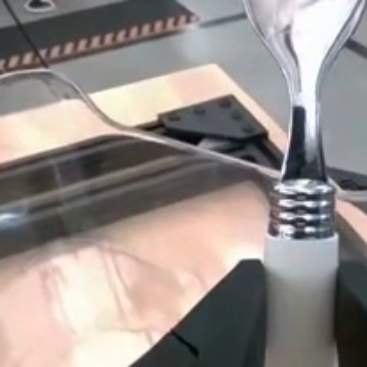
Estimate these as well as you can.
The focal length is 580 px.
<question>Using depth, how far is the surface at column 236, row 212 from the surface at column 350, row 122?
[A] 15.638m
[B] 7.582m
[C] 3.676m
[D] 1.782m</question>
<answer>[D]</answer>
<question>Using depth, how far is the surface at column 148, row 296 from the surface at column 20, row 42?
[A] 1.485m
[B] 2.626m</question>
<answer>[B]</answer>
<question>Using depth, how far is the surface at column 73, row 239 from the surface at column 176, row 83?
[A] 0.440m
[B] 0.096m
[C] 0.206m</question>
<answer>[C]</answer>
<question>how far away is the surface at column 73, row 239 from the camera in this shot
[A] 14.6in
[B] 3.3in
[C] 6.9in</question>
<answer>[A]</answer>
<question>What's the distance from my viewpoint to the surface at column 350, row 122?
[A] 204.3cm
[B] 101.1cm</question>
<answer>[A]</answer>
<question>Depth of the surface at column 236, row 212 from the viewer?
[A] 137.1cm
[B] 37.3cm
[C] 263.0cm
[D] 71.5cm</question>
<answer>[B]</answer>
